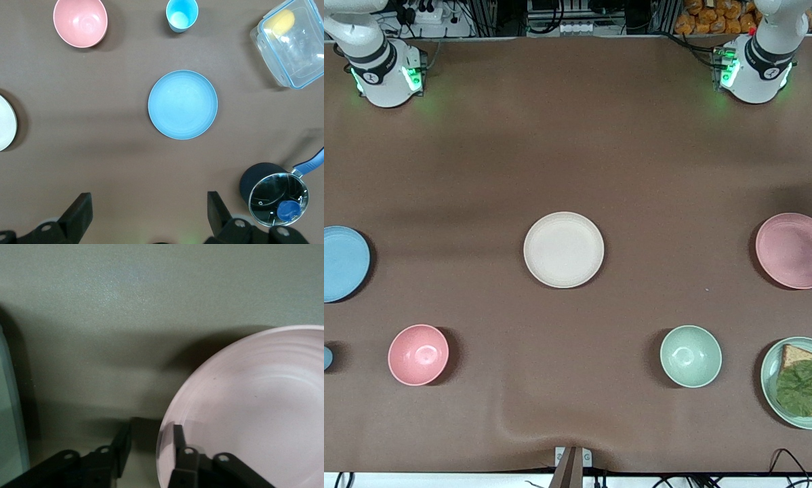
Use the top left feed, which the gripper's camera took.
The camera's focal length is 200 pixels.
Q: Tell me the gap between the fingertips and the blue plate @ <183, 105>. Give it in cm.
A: 43.3
